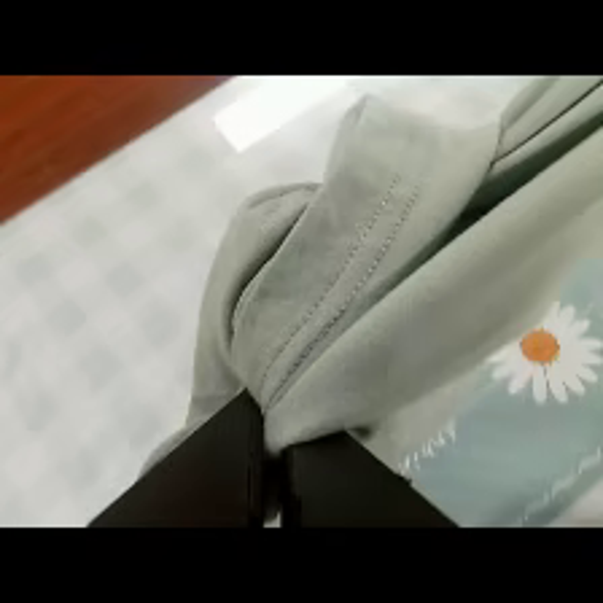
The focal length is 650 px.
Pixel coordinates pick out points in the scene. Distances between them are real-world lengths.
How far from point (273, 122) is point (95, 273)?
28.1cm

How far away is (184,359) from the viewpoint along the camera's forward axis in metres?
0.687

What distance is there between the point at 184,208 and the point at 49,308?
0.621 ft

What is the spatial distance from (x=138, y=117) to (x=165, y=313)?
0.261 metres

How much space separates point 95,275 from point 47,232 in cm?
8.8

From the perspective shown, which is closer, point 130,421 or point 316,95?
point 130,421

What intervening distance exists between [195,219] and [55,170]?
0.182 m

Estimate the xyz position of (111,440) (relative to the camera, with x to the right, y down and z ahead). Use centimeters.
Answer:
(-17.3, 13.1, 65.9)

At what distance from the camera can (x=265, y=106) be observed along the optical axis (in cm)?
80.0

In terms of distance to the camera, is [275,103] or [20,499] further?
[275,103]

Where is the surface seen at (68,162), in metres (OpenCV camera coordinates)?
(-0.255, -0.179, 0.775)

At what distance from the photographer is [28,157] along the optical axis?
0.747m

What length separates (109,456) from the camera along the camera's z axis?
25.71 inches

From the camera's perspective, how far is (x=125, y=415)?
66.8 centimetres

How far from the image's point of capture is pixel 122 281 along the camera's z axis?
72.6cm

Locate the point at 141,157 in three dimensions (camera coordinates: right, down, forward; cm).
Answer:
(-17.0, -18.8, 78.6)

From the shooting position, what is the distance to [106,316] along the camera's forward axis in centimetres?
71.1

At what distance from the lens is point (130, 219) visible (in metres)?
0.755

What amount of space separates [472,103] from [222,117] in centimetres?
30.5

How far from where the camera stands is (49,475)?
2.135 feet
